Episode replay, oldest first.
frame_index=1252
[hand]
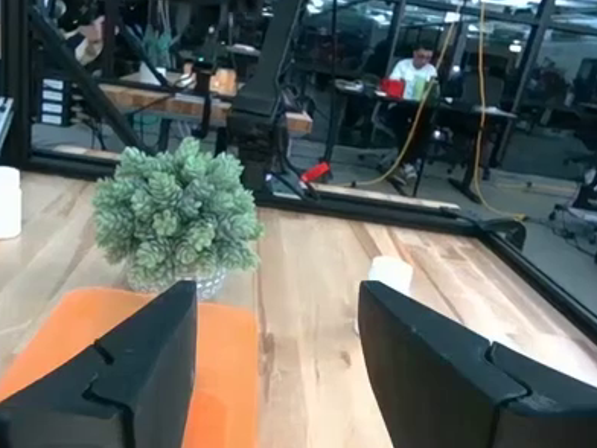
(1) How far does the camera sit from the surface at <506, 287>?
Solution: 2.1 ft
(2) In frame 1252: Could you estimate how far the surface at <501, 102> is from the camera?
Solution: 14.8 ft
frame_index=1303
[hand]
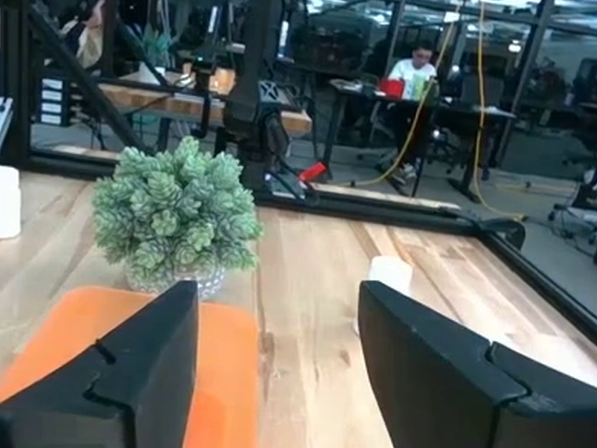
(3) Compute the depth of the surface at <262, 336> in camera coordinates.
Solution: 1.4 ft
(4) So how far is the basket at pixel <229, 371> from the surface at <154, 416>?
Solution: 1.0 ft
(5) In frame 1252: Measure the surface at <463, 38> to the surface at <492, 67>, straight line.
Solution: 1.2 ft
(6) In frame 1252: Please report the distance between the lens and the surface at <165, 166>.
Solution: 1.3 ft
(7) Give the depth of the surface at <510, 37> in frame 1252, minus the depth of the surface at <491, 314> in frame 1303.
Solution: 12.6 ft
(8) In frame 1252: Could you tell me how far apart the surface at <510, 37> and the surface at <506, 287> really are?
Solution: 14.4 ft
